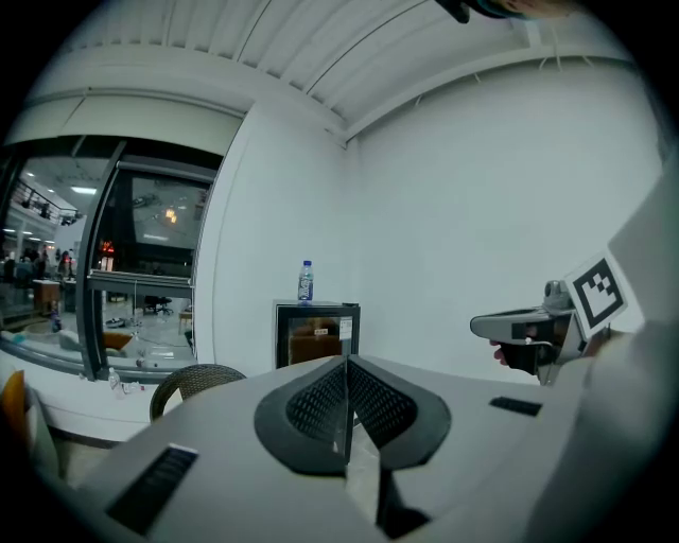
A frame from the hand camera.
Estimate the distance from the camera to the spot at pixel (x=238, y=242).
33.1 inches
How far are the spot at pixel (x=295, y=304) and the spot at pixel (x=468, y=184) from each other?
45.2 inches
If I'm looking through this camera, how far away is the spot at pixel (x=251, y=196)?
35.2 inches
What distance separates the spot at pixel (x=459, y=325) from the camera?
28.2 inches
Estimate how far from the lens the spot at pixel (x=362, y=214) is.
51.5 inches
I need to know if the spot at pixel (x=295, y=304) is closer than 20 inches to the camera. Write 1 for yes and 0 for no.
0
